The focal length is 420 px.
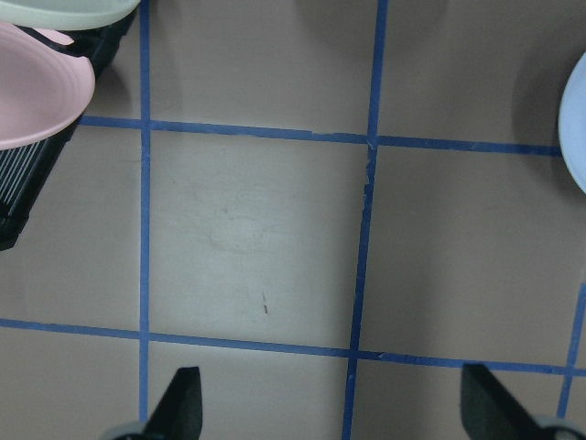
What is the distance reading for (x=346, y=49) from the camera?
0.427 m

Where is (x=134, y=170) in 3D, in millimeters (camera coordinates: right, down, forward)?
(-174, -55, 459)

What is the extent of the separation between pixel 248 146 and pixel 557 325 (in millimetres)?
389

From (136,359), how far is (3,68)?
0.334 m

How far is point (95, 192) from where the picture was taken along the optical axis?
0.464 meters

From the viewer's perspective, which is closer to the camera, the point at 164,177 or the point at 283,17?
the point at 283,17

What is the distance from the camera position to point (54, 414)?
1.686 feet

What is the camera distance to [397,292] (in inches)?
18.40

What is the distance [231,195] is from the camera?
45.8 cm

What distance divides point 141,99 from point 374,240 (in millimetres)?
289

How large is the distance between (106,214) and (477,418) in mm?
434

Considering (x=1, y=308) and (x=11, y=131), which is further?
(x=1, y=308)

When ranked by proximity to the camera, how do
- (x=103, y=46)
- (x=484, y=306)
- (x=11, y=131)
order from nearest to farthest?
(x=11, y=131)
(x=103, y=46)
(x=484, y=306)

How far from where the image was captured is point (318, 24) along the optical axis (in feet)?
1.392

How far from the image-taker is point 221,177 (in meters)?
0.455

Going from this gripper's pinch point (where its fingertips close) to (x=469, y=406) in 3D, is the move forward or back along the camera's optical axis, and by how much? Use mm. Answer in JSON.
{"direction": "back", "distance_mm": 21}

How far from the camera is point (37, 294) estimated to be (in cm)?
48.8

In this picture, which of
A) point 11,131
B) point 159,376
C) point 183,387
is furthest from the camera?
point 159,376

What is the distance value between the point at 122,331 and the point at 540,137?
0.501 meters

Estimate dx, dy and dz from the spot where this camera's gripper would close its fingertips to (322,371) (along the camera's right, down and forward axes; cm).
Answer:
(1.9, 11.5, 32.7)

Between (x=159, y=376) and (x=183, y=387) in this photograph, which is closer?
(x=183, y=387)

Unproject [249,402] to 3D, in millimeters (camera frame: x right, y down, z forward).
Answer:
(-54, 213, 499)

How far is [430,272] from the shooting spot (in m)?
0.462

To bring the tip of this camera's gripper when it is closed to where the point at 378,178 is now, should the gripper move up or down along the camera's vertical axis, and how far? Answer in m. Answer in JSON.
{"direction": "up", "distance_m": 0.103}

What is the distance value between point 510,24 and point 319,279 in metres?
0.321

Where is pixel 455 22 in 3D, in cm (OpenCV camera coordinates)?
(15.8, -19.6, 41.7)

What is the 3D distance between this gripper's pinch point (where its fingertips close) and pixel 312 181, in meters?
0.308
